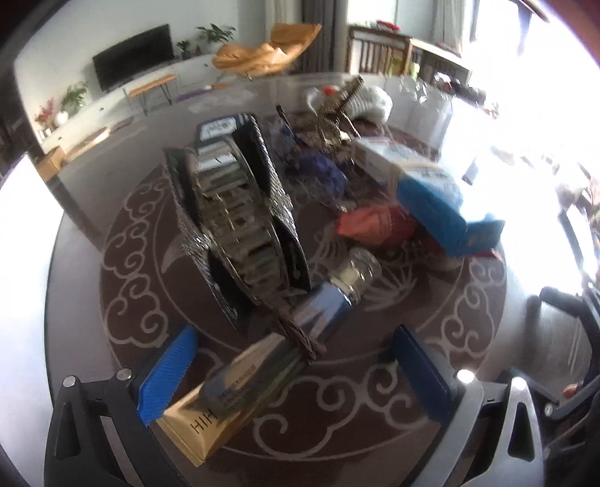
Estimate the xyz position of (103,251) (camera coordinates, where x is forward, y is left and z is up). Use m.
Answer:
(0.157, 0.172, 0.008)

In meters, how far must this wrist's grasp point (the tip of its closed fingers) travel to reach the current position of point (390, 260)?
0.080

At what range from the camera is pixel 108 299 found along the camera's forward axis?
13.4cm

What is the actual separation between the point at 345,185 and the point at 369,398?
0.502 feet

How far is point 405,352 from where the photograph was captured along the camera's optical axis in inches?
3.74

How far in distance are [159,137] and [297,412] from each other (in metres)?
0.365

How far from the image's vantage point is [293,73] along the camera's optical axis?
6.680ft

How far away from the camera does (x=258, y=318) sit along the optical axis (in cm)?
13.1

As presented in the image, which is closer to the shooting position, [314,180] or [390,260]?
[390,260]

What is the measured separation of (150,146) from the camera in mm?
249

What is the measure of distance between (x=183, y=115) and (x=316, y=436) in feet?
1.448

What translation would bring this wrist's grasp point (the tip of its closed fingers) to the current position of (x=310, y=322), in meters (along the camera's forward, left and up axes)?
(-0.027, -0.008, 0.007)

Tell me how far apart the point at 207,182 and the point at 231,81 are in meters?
2.335

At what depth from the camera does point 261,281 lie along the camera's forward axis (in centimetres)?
11.7

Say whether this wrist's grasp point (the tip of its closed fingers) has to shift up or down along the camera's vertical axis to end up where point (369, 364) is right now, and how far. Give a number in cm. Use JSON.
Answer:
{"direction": "down", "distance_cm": 2.5}

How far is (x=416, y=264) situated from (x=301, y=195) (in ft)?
0.348

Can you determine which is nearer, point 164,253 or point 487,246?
point 487,246

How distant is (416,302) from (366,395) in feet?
0.226

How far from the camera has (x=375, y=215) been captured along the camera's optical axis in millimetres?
138

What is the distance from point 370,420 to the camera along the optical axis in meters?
0.101

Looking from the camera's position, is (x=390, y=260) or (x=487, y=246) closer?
(x=487, y=246)

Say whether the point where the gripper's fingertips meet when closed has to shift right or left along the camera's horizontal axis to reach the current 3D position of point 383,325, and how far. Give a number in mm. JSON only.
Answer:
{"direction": "right", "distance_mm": 55}

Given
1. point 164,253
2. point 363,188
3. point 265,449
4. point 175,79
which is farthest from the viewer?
point 175,79

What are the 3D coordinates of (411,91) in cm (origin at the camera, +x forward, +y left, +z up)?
(40.8, -29.3, 42.5)

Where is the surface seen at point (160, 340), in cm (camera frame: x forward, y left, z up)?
(12.2, 8.4, -5.0)

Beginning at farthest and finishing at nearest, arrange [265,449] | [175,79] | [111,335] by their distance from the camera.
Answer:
[175,79], [111,335], [265,449]

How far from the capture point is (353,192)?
0.609 feet
